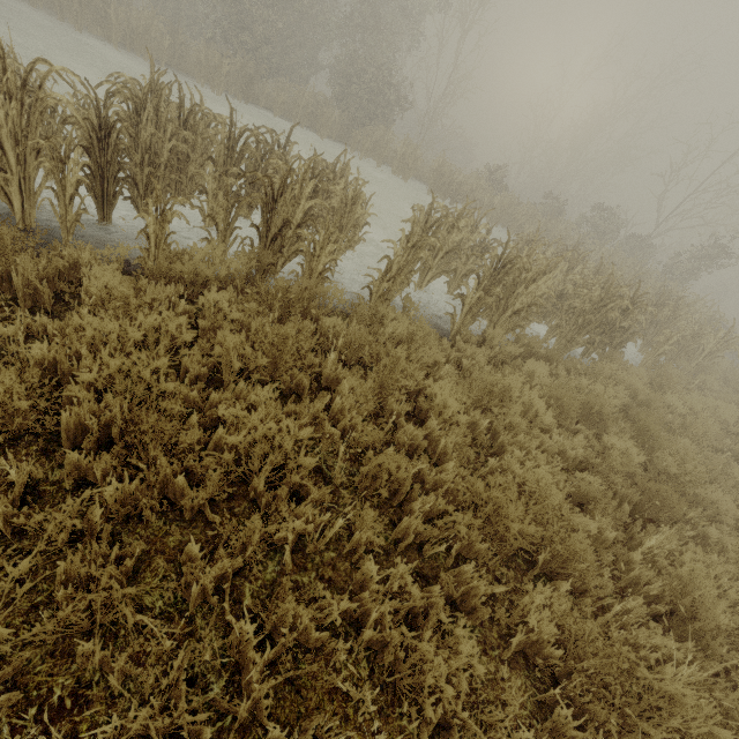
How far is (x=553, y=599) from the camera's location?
3.02m

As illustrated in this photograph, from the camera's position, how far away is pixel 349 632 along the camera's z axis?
2576mm

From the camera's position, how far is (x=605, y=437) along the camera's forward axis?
5.30 meters

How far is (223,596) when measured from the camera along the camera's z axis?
8.02 feet

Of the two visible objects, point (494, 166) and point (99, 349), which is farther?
point (494, 166)

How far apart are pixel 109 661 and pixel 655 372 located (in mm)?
10432

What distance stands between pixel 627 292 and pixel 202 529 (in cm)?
935

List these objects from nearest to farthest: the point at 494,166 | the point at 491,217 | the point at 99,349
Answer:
the point at 99,349 < the point at 491,217 < the point at 494,166

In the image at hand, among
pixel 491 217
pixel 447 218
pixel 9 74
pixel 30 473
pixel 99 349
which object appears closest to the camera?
pixel 30 473

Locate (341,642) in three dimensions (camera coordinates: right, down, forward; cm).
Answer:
(-18, 176, 238)

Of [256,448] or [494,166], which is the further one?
[494,166]

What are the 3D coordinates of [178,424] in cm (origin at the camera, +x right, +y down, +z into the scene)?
(-170, 49, 329)

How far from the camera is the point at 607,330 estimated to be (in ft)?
29.0

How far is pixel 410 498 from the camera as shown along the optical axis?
3.47 m

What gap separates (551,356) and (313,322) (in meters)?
4.78

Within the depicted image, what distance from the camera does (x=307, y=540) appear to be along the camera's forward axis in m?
2.79

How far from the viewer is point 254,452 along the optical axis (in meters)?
3.08

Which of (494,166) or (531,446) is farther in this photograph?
(494,166)

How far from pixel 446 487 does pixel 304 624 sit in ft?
5.63

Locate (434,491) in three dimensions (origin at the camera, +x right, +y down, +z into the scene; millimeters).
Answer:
(663, 1239, 3758)

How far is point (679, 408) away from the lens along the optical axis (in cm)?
758

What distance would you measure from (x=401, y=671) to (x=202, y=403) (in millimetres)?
2684

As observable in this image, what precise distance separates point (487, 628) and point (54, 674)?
2840 millimetres
